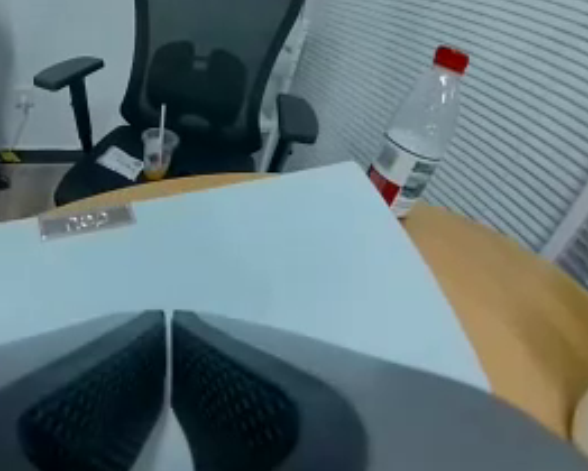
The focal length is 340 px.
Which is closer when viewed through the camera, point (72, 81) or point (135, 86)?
point (72, 81)

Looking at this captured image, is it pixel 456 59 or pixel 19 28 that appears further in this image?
pixel 19 28

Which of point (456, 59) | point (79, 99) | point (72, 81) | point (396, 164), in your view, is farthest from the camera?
point (79, 99)

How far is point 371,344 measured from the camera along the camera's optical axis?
0.150 metres

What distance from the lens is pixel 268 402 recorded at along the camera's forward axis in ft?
0.267

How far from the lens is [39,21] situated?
876 millimetres

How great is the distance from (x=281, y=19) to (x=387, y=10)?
30.9cm

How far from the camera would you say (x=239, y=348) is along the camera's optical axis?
93mm

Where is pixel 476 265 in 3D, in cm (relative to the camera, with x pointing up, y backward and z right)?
(-4.8, -48.3, 25.0)

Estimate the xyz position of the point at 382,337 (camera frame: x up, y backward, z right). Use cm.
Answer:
(-4.3, -15.3, 3.8)

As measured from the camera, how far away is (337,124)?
44.94 inches

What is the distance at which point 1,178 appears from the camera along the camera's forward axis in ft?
3.579

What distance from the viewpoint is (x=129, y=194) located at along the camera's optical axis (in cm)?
35.5

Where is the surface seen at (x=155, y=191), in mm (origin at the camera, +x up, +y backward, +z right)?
(48, -373, -159)

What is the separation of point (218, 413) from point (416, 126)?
32.1 cm

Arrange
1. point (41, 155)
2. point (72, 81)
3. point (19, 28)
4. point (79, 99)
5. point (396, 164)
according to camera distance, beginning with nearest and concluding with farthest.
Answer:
point (396, 164) < point (72, 81) < point (79, 99) < point (19, 28) < point (41, 155)

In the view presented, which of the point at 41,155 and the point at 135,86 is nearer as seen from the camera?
the point at 135,86

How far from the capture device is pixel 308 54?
3.931ft

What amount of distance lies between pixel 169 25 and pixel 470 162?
0.904 m

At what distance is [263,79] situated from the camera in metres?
0.970

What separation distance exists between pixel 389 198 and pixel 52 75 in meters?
0.721

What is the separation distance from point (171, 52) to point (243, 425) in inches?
41.89

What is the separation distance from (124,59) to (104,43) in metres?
0.113
